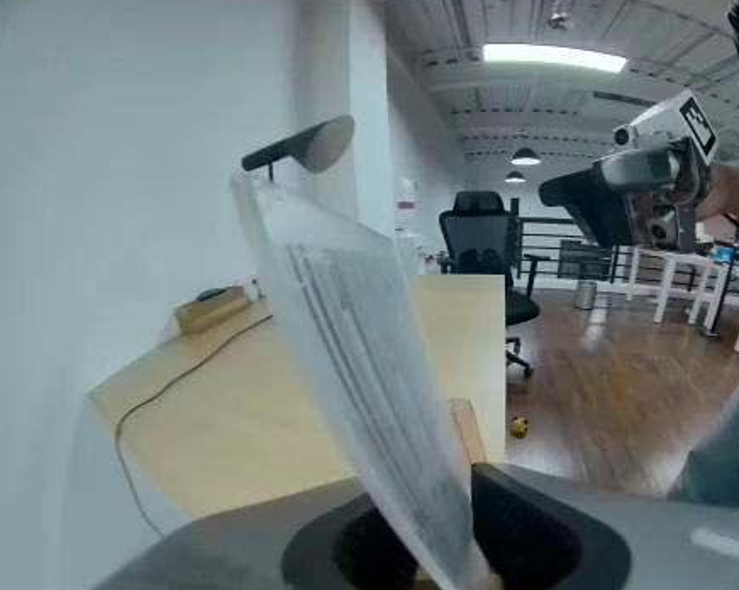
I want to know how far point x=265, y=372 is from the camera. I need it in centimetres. 47 centimetres
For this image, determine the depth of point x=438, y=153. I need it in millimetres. 3533 millimetres
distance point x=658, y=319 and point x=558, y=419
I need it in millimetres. 2014 millimetres
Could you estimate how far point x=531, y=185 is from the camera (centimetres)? 427 centimetres
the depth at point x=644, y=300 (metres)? 2.02 metres
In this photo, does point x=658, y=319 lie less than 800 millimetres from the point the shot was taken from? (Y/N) N
